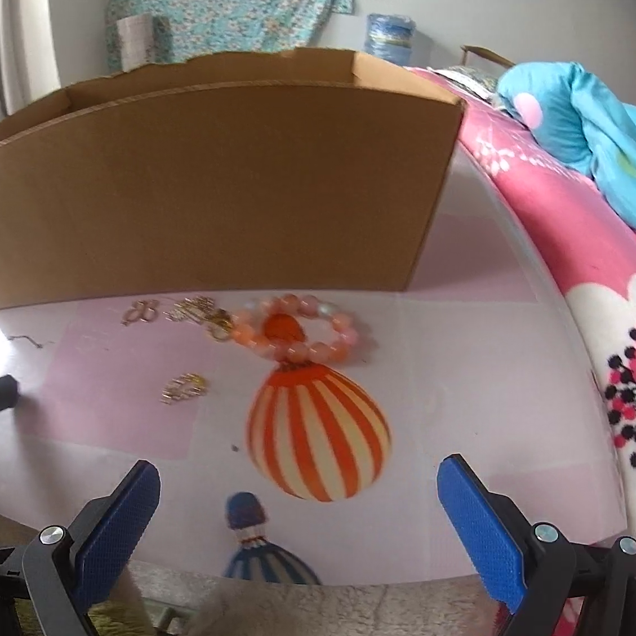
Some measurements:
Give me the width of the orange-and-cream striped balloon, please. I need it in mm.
61
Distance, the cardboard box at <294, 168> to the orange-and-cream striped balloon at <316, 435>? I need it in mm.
108
